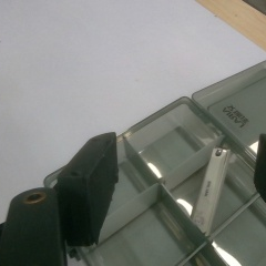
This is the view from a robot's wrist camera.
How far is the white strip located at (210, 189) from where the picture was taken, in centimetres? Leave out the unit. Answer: 17.1
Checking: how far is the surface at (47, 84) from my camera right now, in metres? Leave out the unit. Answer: 0.276
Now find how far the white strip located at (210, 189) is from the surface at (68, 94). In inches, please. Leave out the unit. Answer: 7.0
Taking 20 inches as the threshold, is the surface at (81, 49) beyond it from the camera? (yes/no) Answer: no
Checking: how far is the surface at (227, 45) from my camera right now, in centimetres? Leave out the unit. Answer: 29.7
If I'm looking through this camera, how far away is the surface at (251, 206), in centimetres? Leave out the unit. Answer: 18.7
